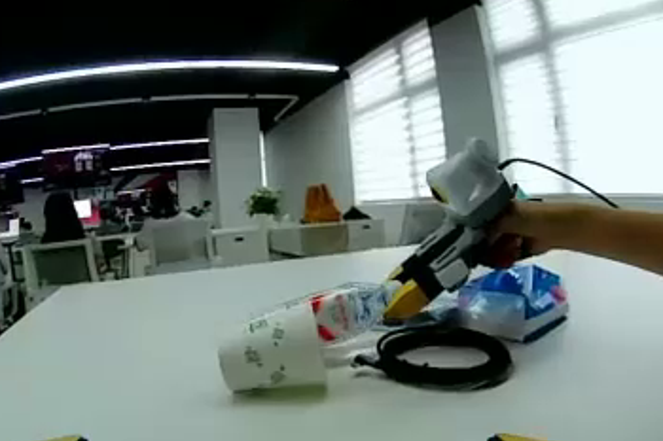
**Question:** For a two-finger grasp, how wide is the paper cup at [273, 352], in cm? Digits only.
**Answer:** 8.2

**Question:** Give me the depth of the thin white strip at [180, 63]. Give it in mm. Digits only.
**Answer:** 4232

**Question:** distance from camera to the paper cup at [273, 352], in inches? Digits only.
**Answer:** 12.6

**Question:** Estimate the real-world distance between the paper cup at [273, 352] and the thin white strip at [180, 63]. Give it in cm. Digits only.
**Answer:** 475.7

